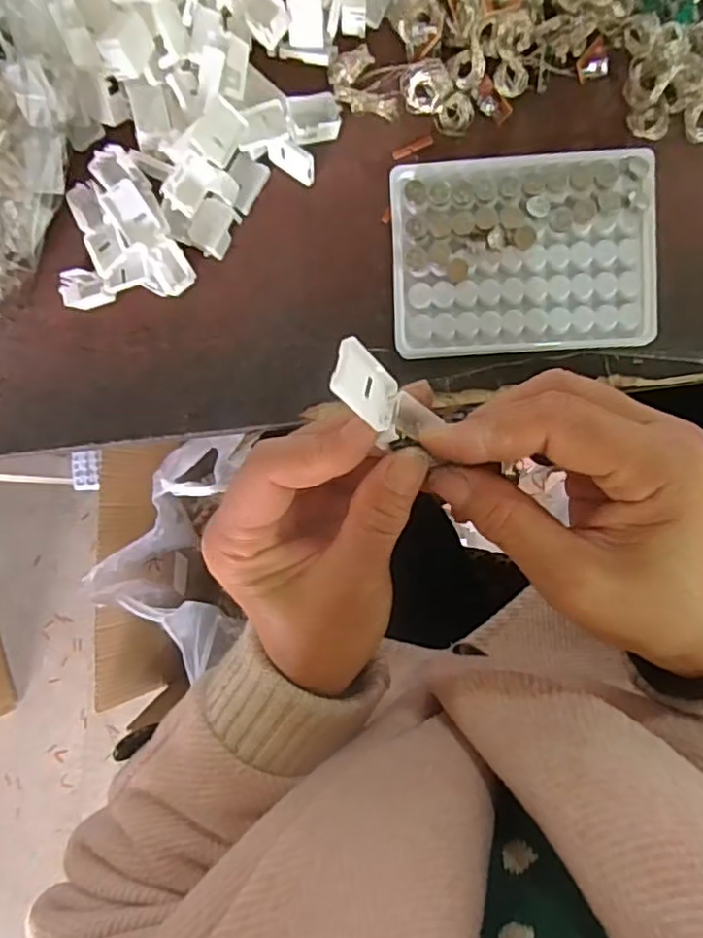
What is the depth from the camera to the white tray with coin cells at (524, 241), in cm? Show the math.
Edge pixels: (392, 257), (658, 257)
Actual size across the line of sight ≈ 13.7 cm
Size in the image = 658 - 392 = 266 px
Focal length ≈ 630 px
Distance from the camera = focal length × actual size / size in the image = 630 × 13.7 / 266 = 32.4 cm
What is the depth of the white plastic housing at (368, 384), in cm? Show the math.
Edge pixels: (334, 367), (400, 438)
Actual size across the line of sight ≈ 3.1 cm
Size in the image = √((400 - 334)² + (438 - 367)²) = 97 px
Distance from the camera = focal length × actual size / size in the image = 630 × 3.1 / 97 = 20.1 cm
